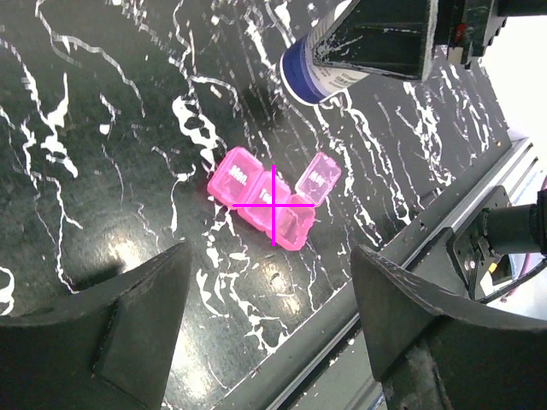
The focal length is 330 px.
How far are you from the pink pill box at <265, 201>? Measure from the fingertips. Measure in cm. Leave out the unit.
9.9
